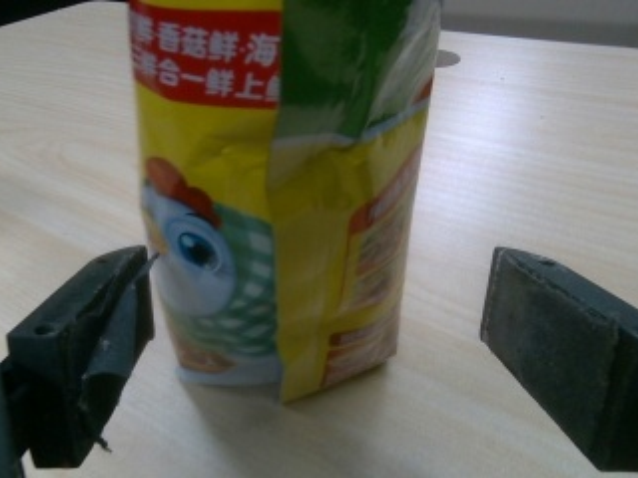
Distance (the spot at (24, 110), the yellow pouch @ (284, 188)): 35.7 cm.
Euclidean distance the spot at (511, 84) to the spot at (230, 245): 33.0 cm.
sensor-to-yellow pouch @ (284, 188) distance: 7.0 cm.
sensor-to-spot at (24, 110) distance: 32.5 cm.
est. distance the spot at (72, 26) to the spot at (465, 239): 53.3 cm.
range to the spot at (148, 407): 14.1 cm.
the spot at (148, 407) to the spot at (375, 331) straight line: 8.2 cm.
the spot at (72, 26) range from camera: 49.6 cm.
